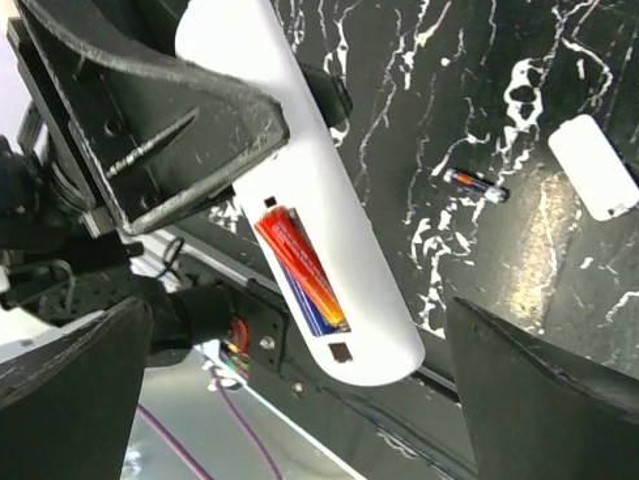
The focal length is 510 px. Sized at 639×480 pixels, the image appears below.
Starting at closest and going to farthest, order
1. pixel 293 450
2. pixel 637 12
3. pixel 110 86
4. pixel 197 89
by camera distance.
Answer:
pixel 197 89, pixel 110 86, pixel 637 12, pixel 293 450

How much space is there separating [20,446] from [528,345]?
0.306ft

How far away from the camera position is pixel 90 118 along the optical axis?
18.5 cm

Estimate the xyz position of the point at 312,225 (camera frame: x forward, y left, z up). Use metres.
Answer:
(0.161, 0.002, 0.004)

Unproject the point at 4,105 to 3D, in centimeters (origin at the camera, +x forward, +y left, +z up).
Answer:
(61.4, 38.7, 16.5)

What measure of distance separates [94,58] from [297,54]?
0.313 m

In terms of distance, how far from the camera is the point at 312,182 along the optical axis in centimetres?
15.9

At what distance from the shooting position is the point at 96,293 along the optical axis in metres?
0.312

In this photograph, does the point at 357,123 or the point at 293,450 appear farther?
the point at 293,450

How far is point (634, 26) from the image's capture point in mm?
280

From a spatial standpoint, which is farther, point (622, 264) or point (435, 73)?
point (435, 73)

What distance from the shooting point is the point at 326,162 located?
0.160 meters

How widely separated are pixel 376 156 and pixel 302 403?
0.258 m

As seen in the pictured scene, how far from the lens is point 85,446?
0.100 meters

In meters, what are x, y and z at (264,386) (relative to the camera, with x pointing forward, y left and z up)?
(0.549, 0.059, -0.158)

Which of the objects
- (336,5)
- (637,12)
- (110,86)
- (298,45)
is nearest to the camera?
(110,86)

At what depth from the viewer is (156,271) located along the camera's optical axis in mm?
679

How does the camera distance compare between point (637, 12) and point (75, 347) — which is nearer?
point (75, 347)

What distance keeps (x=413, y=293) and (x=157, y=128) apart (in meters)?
0.273

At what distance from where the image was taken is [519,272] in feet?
1.124

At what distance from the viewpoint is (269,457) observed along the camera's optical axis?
546 millimetres

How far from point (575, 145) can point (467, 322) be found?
224 millimetres

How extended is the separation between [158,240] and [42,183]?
43.3cm
